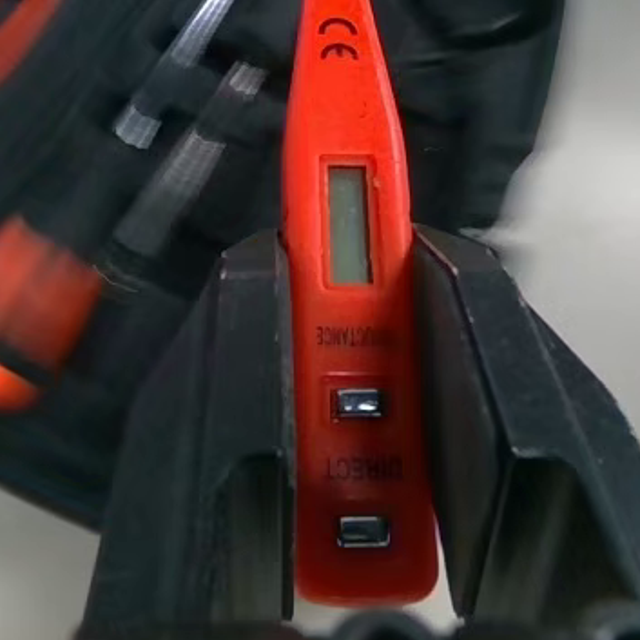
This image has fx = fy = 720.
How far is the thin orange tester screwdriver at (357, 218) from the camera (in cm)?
9.2
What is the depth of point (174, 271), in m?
0.188
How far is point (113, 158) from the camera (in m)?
0.195
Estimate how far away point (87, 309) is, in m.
0.177
